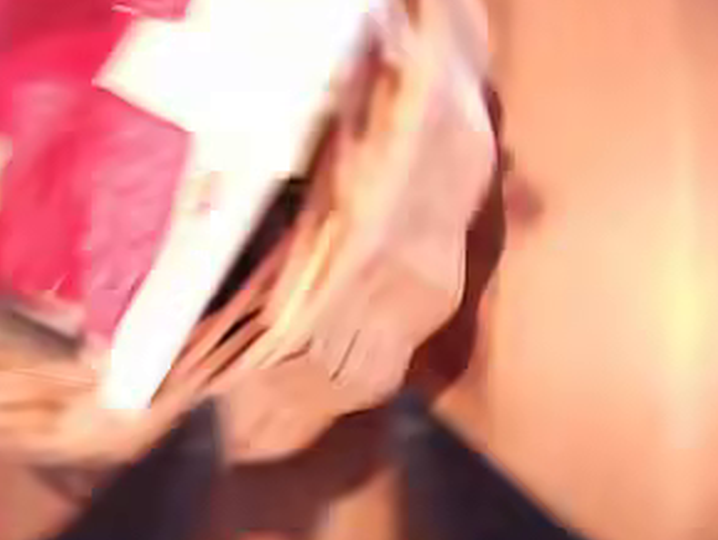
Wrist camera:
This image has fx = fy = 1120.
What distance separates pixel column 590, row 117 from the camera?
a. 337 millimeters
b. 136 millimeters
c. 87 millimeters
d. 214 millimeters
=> a
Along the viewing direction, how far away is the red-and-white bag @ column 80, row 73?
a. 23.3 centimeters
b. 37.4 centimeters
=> a
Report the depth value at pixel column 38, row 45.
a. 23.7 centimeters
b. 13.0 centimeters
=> a
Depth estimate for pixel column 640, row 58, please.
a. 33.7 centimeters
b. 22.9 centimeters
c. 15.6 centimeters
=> a
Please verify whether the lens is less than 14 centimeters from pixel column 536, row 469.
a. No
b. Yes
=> a
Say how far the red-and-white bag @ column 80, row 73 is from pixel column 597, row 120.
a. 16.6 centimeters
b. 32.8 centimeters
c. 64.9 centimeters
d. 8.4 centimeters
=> a
